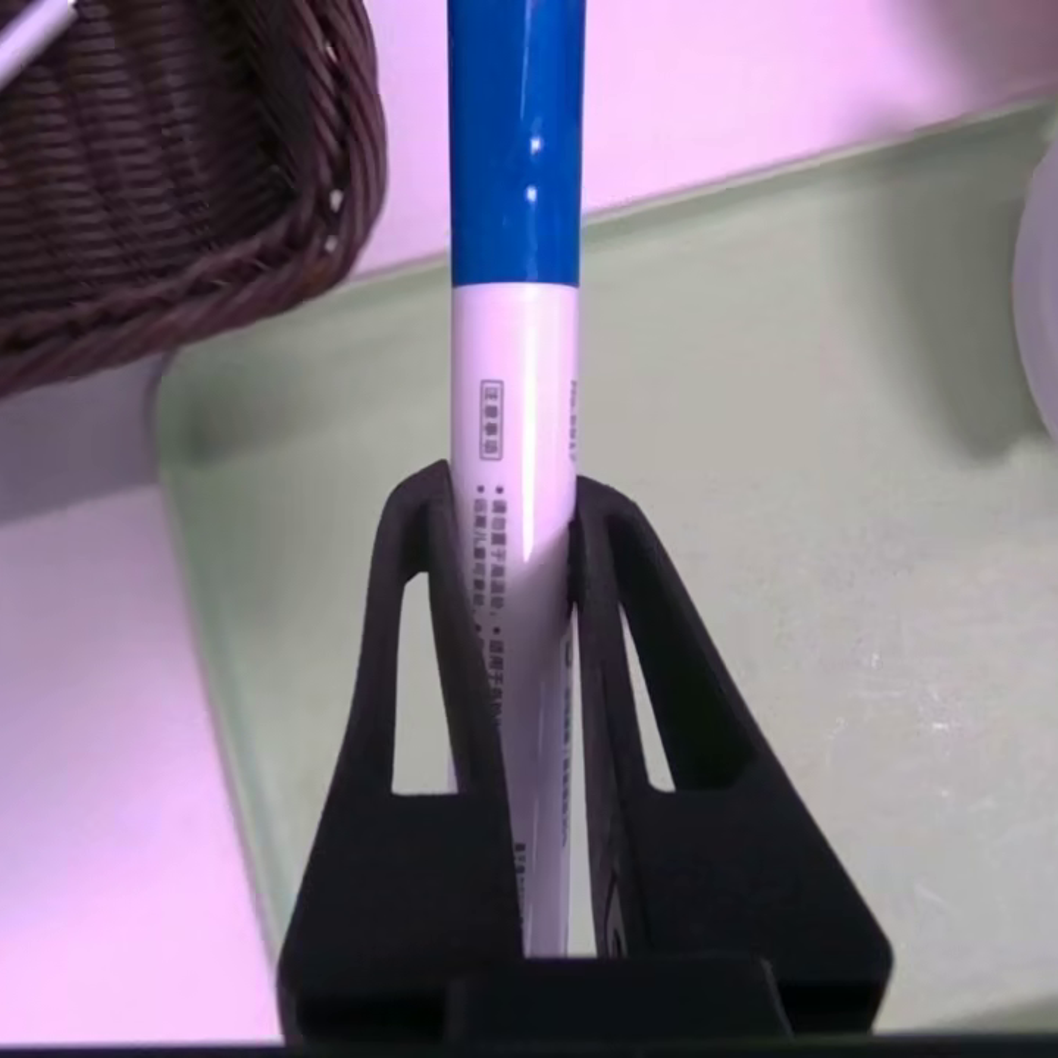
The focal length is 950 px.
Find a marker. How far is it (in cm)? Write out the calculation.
Location: (532, 222)
Edge pixels: (453, 478), (575, 478)
Size in the image = 575 - 453 = 122 px
True size ≈ 1.5 cm
Depth = focal length × true size / size in the image = 950 × 1.5 / 122 = 11.7 cm
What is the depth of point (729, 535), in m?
0.29
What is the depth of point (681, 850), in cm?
7.3
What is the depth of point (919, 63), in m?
0.30
